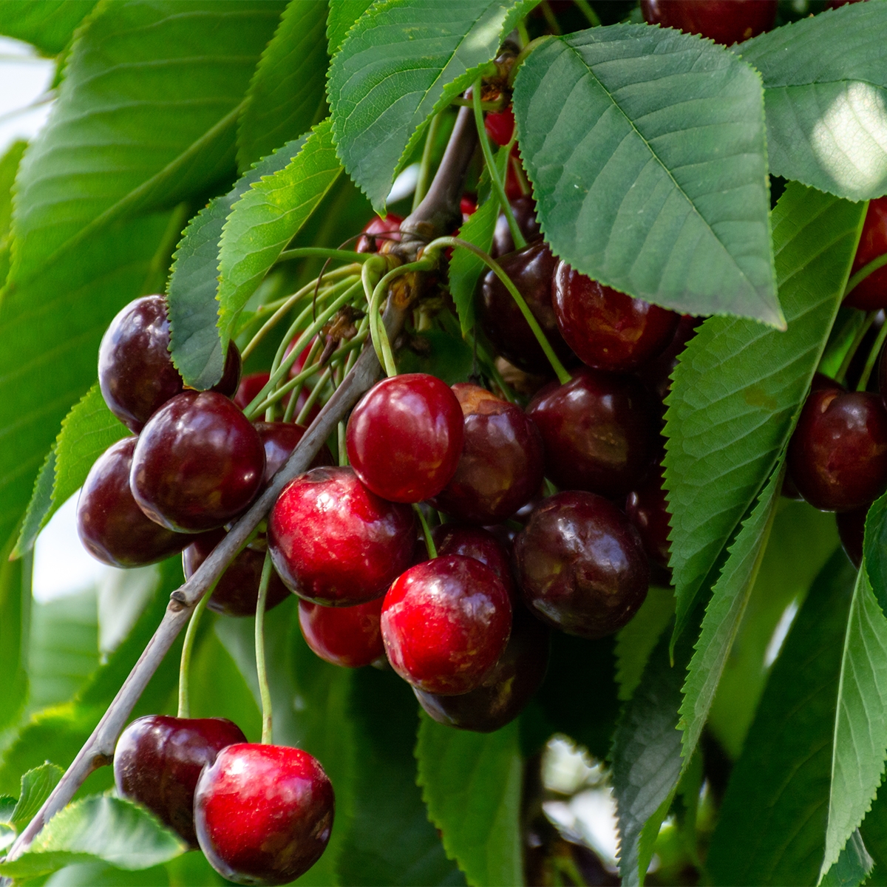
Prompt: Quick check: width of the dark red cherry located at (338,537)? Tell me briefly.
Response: 24 millimetres

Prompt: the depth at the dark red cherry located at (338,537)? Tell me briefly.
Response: Somewhere near 234 millimetres.

